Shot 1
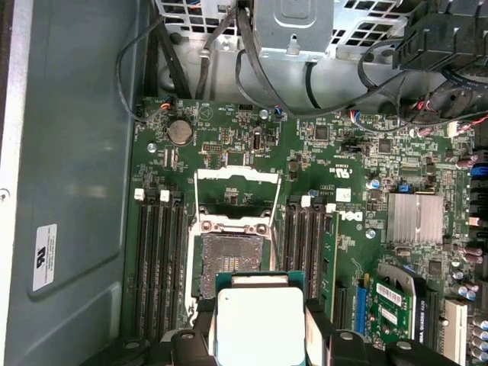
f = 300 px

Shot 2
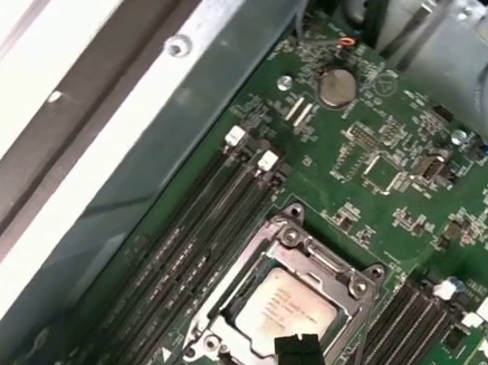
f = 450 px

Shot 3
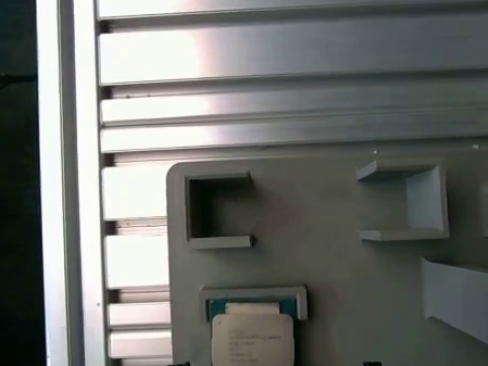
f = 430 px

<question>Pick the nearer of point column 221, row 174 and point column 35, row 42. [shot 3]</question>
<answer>point column 221, row 174</answer>
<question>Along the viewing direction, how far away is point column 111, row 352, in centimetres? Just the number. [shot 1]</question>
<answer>9.7</answer>
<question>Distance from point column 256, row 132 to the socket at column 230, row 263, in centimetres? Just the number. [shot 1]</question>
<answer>11.1</answer>
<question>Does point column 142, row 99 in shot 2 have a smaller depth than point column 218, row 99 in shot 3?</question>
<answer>yes</answer>
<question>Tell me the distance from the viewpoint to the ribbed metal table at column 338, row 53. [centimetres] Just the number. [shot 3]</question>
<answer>25.6</answer>
